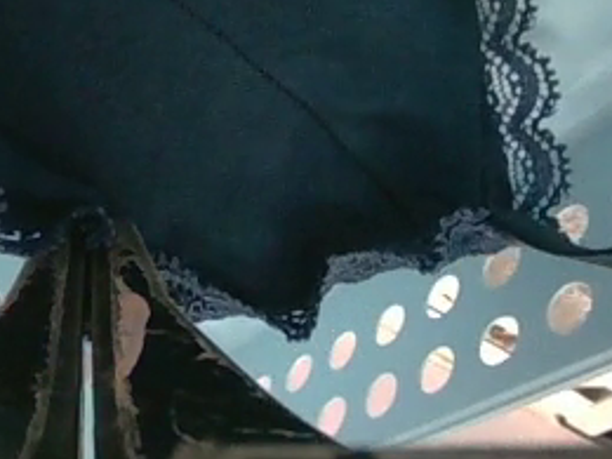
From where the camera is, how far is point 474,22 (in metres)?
0.151

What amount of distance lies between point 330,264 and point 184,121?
3.3cm

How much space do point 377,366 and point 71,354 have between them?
118 mm

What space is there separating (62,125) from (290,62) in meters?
0.035

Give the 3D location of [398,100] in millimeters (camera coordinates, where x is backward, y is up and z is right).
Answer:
(-154, 19, 13)

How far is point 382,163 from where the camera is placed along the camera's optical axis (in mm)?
157

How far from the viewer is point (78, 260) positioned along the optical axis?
12.0 centimetres

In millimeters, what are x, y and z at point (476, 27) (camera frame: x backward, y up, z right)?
(-151, 29, 24)

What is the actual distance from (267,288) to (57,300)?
0.056m

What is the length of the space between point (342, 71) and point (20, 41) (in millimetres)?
47

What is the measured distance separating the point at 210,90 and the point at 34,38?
27 mm

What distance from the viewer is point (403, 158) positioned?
15.6 cm

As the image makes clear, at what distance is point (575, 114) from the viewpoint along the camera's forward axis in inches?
7.27

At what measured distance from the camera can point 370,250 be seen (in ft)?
0.532

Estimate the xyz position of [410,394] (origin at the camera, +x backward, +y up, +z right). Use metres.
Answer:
(-0.192, -0.029, 0.017)

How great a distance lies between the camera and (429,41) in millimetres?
151

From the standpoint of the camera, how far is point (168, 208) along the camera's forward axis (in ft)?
0.493

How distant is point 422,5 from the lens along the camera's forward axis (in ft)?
0.491
